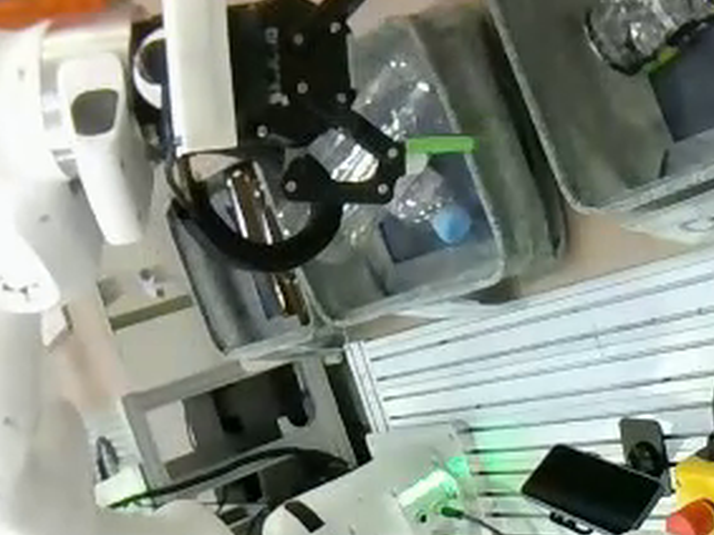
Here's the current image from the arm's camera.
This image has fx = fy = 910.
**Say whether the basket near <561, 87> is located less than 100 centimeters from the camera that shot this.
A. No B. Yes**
B

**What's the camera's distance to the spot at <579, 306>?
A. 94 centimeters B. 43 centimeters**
A

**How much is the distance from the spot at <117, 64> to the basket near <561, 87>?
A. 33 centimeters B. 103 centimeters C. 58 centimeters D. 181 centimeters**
A

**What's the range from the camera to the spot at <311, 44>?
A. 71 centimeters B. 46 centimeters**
B

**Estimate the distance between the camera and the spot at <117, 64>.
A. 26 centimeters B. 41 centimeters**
B

